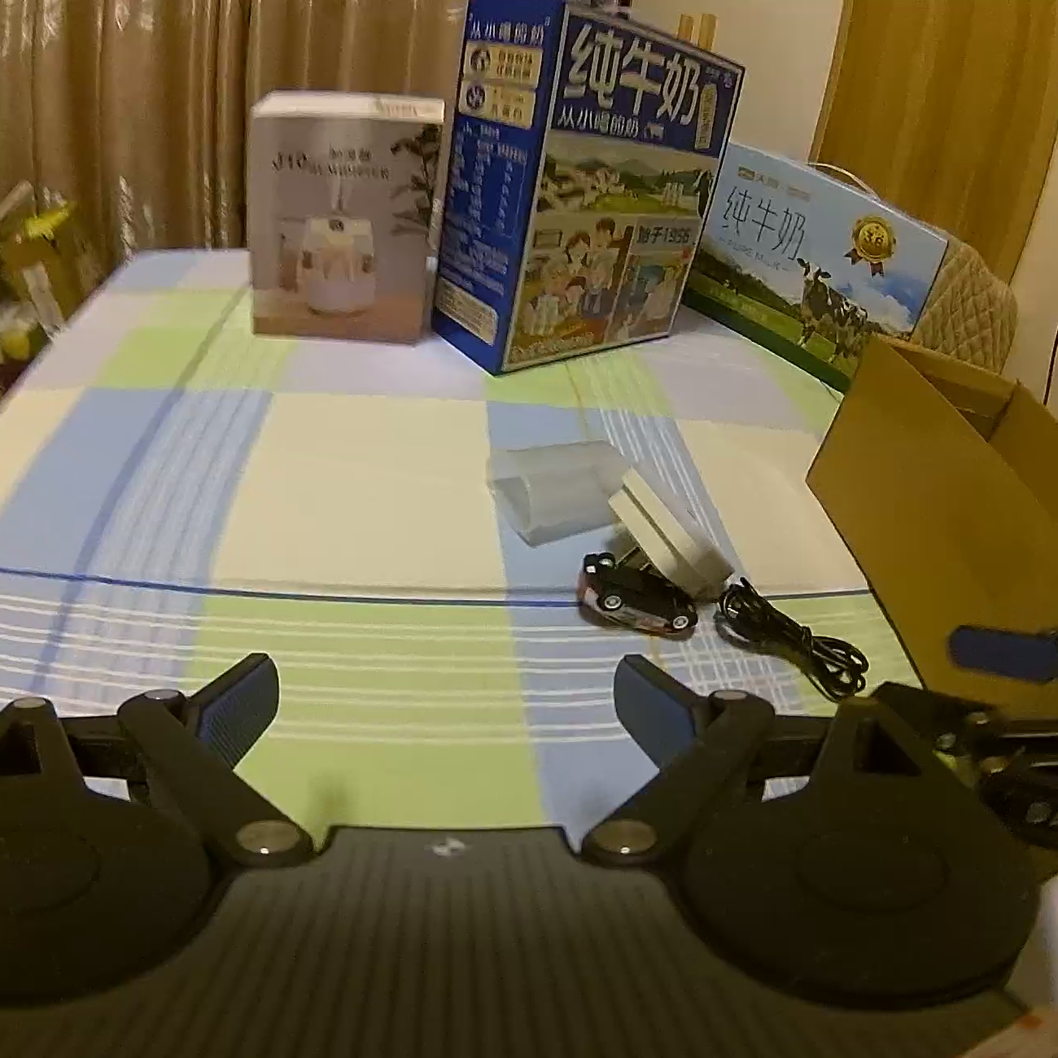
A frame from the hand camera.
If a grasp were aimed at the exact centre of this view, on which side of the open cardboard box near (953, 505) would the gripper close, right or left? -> left
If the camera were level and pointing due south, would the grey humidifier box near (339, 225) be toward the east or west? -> east
